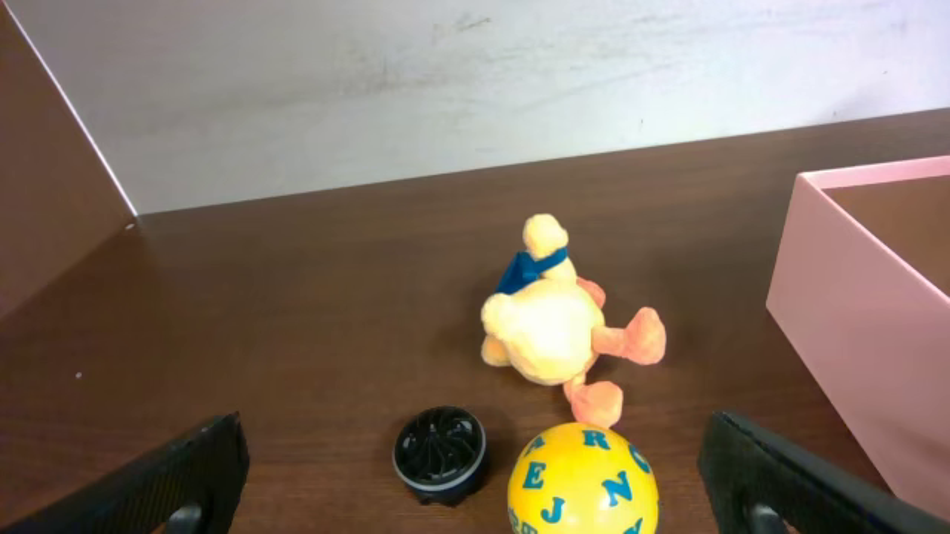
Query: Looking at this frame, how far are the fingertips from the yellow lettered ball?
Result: 134 mm
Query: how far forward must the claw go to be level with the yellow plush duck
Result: 168 mm
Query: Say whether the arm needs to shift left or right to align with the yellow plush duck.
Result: right
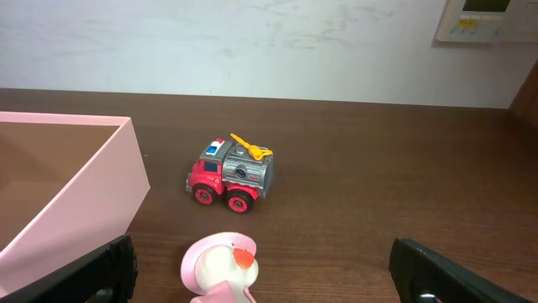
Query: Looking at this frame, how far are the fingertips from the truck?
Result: 213 mm
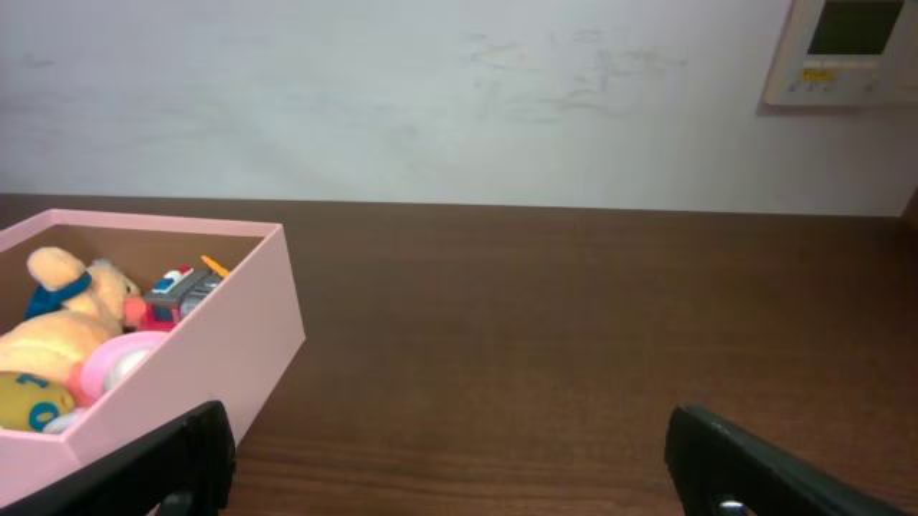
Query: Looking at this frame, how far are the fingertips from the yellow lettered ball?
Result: 270 mm
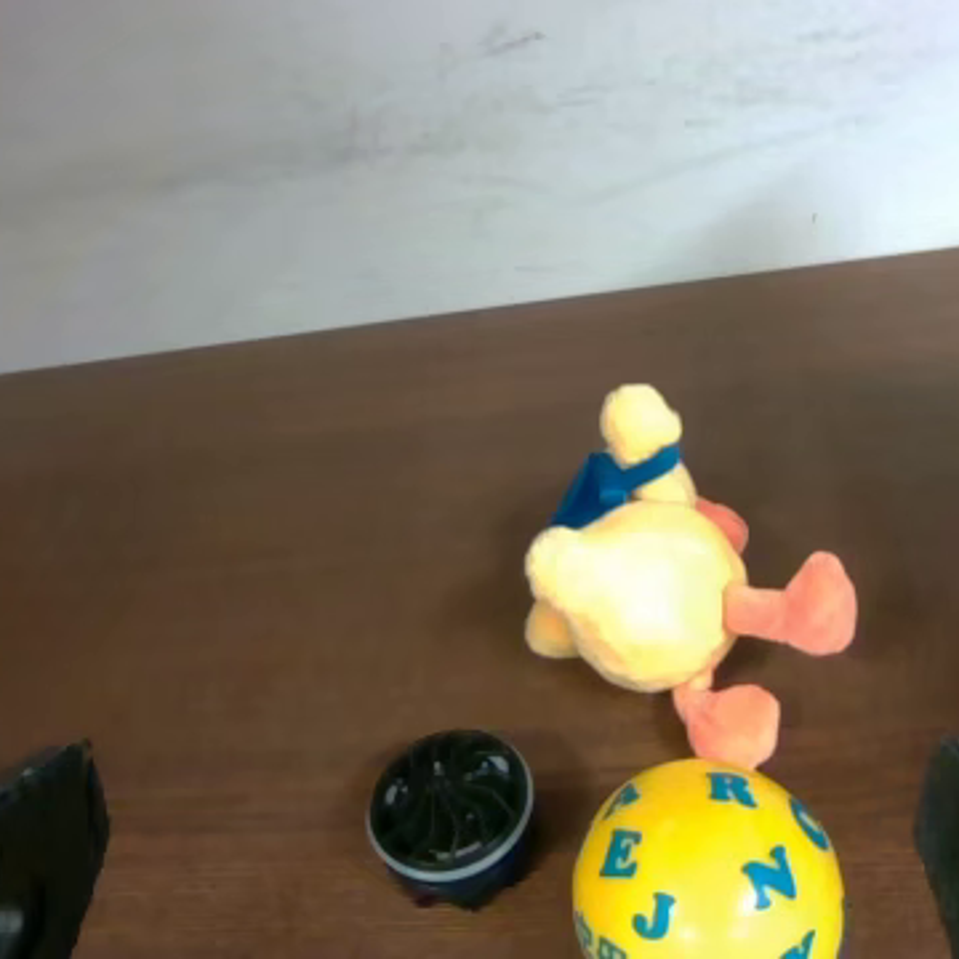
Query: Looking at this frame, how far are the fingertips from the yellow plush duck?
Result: 195 mm
